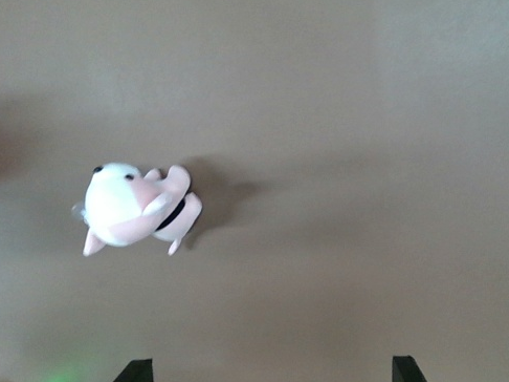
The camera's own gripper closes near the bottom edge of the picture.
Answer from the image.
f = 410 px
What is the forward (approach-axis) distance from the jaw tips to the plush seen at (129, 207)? 390 millimeters.
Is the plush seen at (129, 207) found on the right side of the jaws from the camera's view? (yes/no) No
